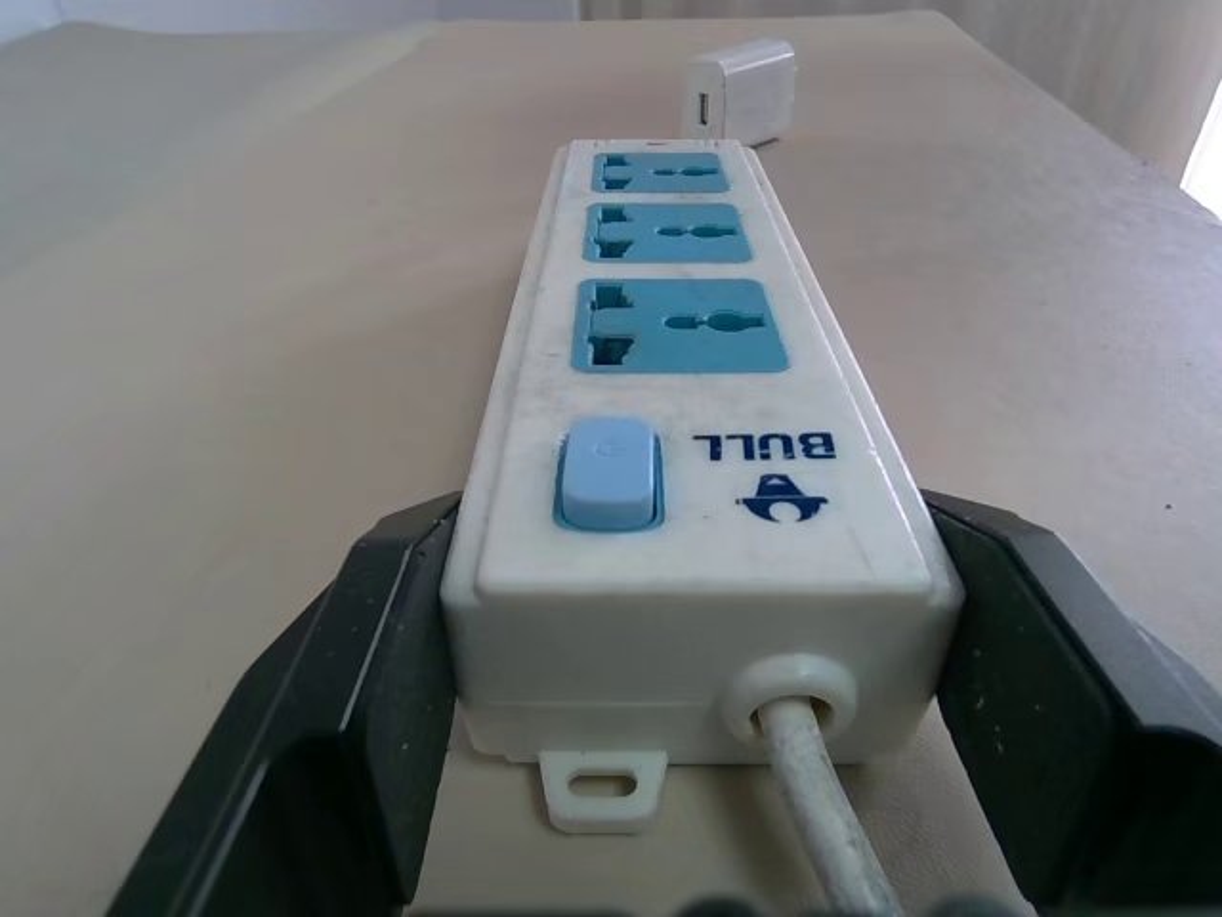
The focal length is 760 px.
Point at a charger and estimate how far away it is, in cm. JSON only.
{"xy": [739, 86], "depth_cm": 29.2}
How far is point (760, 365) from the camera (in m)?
0.115
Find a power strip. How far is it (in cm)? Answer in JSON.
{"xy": [697, 543], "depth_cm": 8.4}
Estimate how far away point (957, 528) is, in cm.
8.5
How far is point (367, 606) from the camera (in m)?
0.071
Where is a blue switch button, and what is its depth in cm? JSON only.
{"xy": [608, 488], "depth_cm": 8.7}
